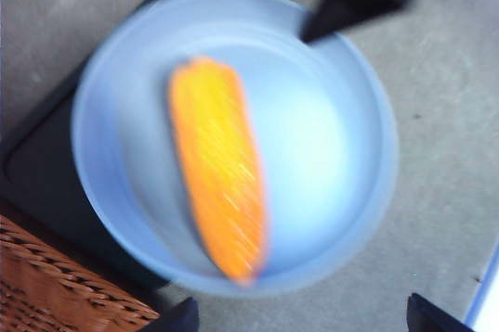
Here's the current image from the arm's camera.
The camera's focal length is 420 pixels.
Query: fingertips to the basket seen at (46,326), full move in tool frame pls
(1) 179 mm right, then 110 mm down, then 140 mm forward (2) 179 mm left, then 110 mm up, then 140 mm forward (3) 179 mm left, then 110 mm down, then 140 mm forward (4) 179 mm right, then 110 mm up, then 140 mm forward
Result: (3) 179 mm left, then 110 mm down, then 140 mm forward
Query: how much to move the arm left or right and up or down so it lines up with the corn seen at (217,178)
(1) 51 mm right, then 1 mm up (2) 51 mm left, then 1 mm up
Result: (2) 51 mm left, then 1 mm up
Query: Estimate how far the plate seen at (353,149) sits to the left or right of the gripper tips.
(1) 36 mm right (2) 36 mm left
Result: (1) 36 mm right
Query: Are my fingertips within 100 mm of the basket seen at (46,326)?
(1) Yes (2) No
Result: (2) No
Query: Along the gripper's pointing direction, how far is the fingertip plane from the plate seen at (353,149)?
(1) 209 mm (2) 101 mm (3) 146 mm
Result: (1) 209 mm
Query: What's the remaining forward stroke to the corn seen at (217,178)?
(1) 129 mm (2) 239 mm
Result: (1) 129 mm
